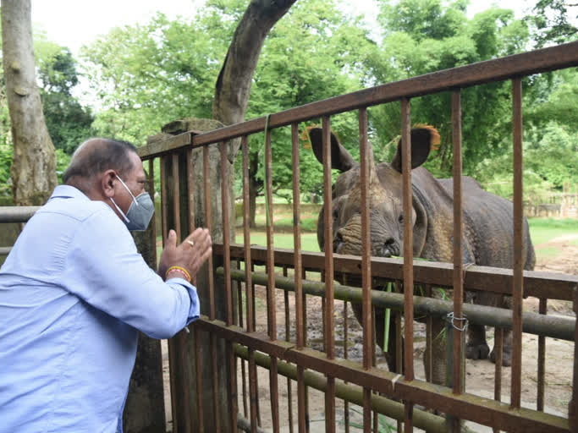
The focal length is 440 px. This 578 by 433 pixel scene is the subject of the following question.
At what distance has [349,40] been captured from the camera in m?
18.2

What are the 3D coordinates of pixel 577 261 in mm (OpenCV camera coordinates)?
(7693, 1207, 11596)

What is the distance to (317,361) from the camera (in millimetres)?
1988

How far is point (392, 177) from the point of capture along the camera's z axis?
12.0 ft

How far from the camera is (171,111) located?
15520mm

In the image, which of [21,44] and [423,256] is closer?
[423,256]

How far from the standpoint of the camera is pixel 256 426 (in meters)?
2.61

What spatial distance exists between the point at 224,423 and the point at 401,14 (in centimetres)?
1957

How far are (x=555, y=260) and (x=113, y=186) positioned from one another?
12696 mm

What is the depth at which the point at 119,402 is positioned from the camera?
6.28ft

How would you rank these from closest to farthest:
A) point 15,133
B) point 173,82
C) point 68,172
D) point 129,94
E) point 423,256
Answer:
point 68,172, point 423,256, point 15,133, point 173,82, point 129,94

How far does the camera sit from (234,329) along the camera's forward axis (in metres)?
2.60

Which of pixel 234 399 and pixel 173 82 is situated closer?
pixel 234 399

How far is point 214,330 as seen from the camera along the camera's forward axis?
273cm

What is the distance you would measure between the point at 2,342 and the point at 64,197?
2.00 ft

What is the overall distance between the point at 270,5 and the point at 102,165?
215 inches

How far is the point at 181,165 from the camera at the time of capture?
9.99ft

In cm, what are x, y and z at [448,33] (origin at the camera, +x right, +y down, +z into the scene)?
(659, -755, 1795)

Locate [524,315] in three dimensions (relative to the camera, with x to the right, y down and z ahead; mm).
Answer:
(873, 369, 1615)

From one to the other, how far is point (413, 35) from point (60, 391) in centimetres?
1940

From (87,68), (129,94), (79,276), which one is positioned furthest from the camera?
(87,68)

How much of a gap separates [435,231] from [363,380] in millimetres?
2441
